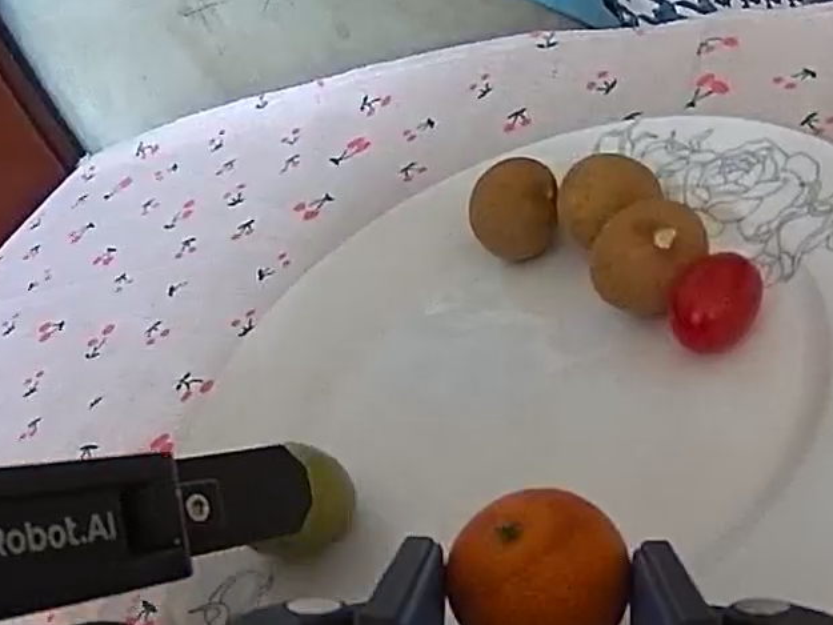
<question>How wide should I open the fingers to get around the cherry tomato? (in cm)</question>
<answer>2.1cm.</answer>
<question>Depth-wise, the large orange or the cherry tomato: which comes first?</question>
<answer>The large orange.</answer>
